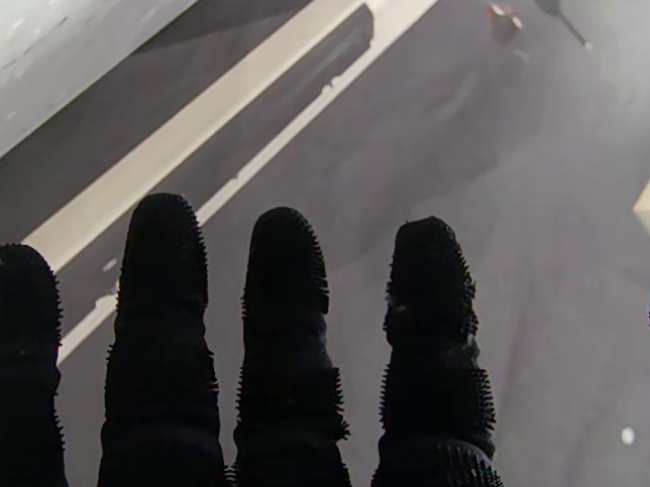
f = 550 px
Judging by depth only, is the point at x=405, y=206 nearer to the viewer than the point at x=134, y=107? No.
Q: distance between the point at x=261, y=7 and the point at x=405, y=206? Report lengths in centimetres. 28.7 cm.
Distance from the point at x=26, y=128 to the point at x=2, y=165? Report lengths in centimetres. 3.9 cm.
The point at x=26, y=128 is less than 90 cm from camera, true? Yes.
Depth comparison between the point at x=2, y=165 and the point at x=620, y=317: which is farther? The point at x=620, y=317.
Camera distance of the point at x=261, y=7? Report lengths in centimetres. 62.1 cm.
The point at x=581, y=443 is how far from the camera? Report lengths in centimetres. 72.5 cm.
